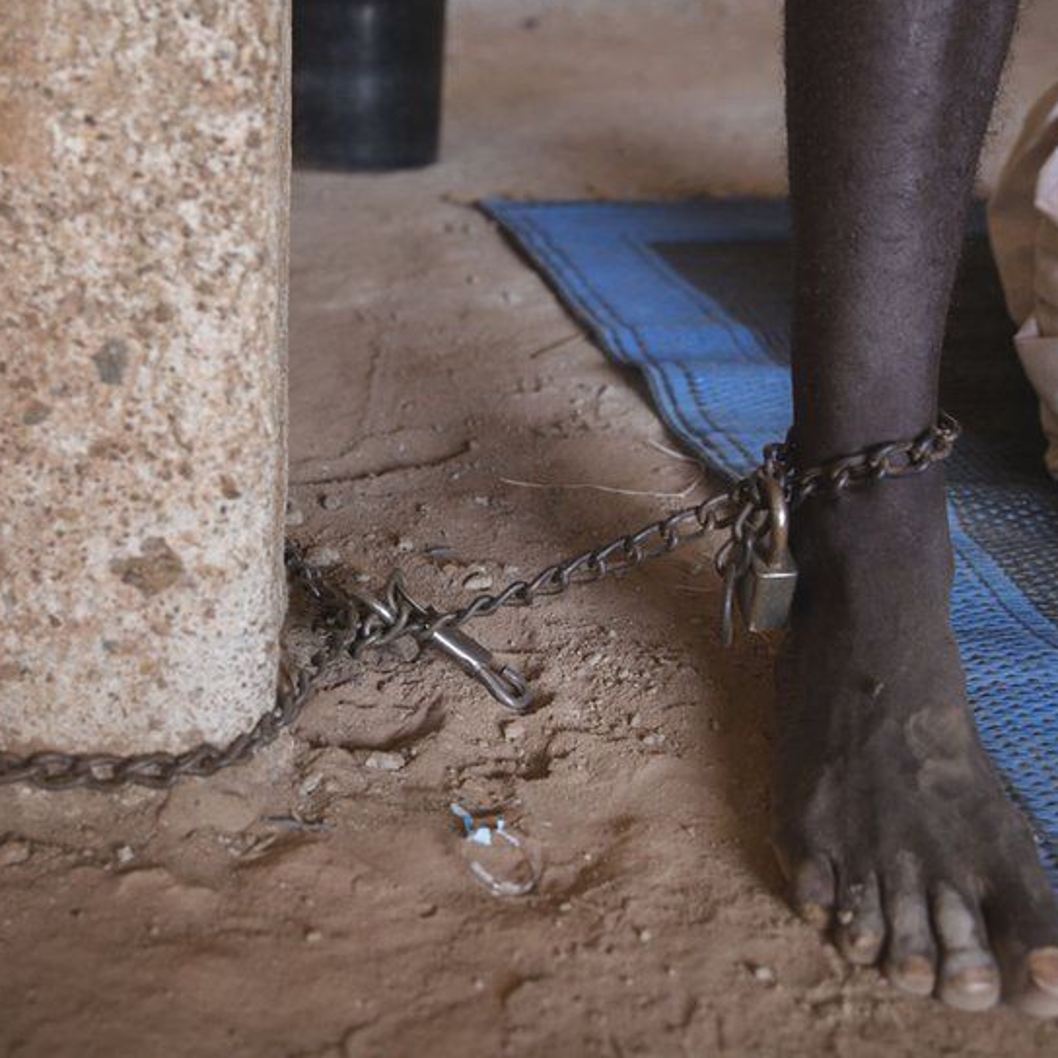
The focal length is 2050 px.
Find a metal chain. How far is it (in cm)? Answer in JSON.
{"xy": [341, 638], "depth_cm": 87.9}
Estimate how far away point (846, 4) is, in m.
0.808
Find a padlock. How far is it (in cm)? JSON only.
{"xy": [767, 564], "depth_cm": 85.3}
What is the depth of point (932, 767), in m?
0.803
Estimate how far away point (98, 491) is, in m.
0.762
